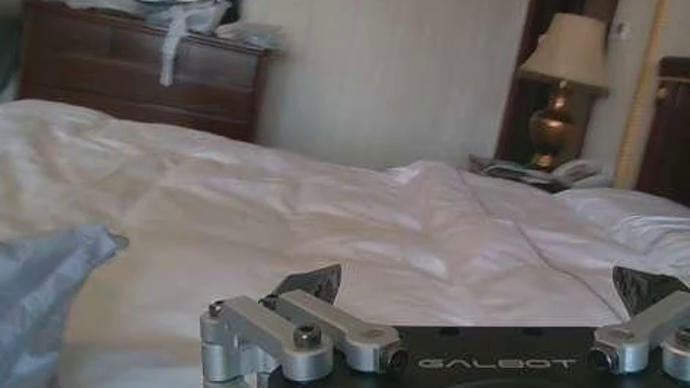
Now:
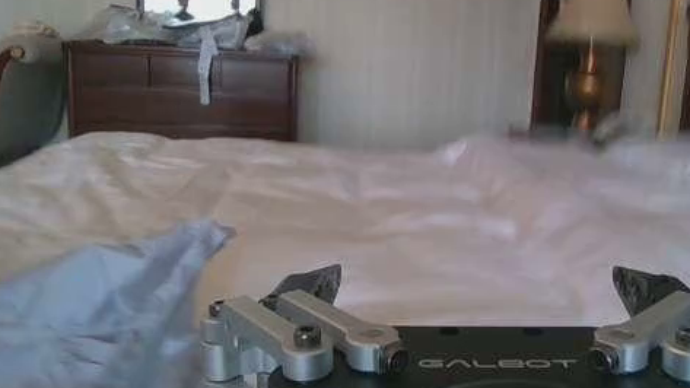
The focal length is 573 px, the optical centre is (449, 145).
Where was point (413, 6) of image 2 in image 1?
[394, 19]
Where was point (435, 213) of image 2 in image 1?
[368, 240]
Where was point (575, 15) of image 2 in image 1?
[551, 54]
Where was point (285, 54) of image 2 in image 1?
[256, 47]
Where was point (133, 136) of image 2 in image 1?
[75, 109]
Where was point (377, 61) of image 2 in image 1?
[349, 68]
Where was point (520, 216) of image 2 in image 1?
[456, 253]
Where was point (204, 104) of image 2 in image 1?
[164, 85]
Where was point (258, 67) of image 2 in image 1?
[227, 56]
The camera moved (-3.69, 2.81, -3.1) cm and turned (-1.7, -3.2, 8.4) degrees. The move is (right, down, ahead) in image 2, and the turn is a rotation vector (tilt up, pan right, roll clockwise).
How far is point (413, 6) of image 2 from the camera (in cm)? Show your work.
In image 1: (394, 19)
Lens distortion: small
Corrected for the turn = (394, 19) rotated by (1.7, 3.2, -8.4) degrees = (407, 9)
Shift in x = 407 - 413 = -6 px, too small to triangulate
Depth: about 376.0 cm
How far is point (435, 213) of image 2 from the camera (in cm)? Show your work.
In image 1: (368, 240)
Lens distortion: small
Corrected for the turn = (368, 240) rotated by (1.7, 3.2, -8.4) degrees = (414, 231)
Shift in x = 414 - 435 = -21 px
Pixels from centre = 414 - 449 = -35 px
Depth = (focal length * move right - pixels from centre * move ahead) / shift = (573 * (-3.69) - (-35) * (-3.1)) / (-21) = (-2114.37 - 108.5) / (-21) = -2222.87 / (-21) = 105.9 cm
